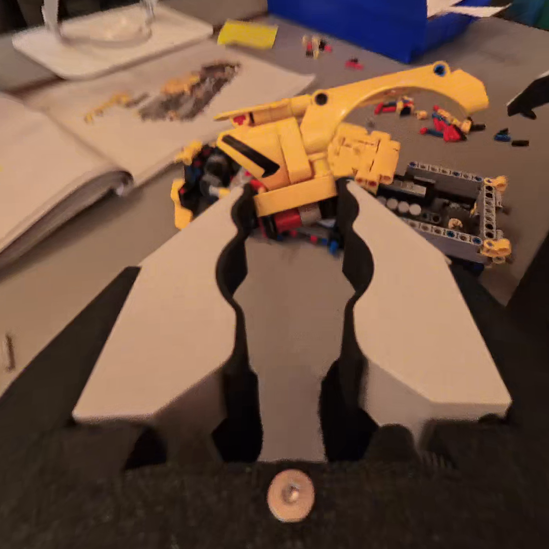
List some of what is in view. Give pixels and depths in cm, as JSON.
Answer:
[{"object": "yellow sub-assembly", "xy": [298, 154], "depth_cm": 13.6}, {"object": "table", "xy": [288, 291], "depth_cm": 26.8}]

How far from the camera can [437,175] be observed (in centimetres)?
28.0

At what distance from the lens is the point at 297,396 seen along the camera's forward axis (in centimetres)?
22.7

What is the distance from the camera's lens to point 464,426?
0.208 feet

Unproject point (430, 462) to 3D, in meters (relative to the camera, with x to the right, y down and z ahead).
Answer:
(0.026, 0.030, 0.068)

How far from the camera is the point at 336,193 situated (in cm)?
13.9

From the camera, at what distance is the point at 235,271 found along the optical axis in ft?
0.35

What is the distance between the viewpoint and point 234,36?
52.1 cm

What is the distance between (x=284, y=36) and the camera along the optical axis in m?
0.53

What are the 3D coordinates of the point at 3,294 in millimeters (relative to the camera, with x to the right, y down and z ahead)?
(-172, 9, 270)

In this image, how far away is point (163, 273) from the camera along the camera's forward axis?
0.308ft
